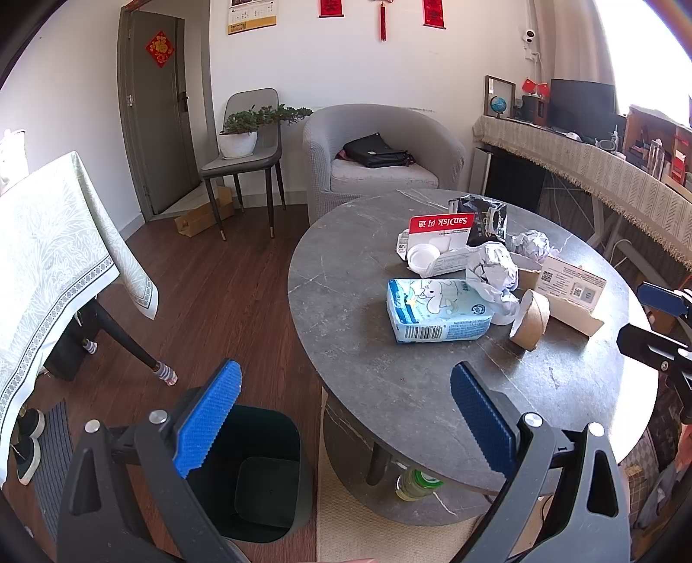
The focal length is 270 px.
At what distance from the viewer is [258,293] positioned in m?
1.03

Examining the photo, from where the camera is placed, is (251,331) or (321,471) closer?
(321,471)

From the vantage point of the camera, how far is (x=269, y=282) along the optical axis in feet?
3.57

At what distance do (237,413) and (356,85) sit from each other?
66.00 inches

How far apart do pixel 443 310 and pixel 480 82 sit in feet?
6.02

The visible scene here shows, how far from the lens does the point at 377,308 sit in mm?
213

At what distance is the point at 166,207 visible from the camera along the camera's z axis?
1980 millimetres

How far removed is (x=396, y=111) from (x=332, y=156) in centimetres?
47.7

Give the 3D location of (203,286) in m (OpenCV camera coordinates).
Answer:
(-0.632, -0.005, 1.079)

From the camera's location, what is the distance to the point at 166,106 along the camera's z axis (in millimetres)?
1608

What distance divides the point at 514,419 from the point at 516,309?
5.95 inches

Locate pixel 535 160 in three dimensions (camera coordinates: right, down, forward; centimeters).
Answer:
(90.9, -59.8, 91.0)

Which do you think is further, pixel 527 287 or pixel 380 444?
pixel 527 287

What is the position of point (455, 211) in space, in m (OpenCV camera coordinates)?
(0.121, -0.082, 0.263)

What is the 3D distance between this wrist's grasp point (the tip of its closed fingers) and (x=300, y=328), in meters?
0.07

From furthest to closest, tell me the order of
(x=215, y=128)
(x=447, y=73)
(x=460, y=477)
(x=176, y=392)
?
(x=215, y=128)
(x=447, y=73)
(x=176, y=392)
(x=460, y=477)

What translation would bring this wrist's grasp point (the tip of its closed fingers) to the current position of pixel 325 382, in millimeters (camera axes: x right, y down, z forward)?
(-11, 25, 29)

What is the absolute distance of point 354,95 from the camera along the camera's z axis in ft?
4.23

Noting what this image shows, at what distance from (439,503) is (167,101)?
9.982ft

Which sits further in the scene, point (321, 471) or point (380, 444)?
point (321, 471)

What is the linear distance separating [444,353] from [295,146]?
1.65 meters

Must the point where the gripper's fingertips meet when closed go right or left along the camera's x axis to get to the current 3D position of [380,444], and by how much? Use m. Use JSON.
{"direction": "right", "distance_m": 0.022}

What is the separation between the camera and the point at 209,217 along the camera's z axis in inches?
59.84

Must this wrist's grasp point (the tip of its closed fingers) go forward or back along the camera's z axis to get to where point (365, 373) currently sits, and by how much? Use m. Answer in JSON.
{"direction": "forward", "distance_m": 0.034}

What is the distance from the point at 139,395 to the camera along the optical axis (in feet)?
2.07

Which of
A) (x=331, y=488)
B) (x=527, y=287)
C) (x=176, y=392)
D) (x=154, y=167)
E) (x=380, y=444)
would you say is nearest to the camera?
(x=380, y=444)

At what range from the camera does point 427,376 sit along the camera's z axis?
161 millimetres
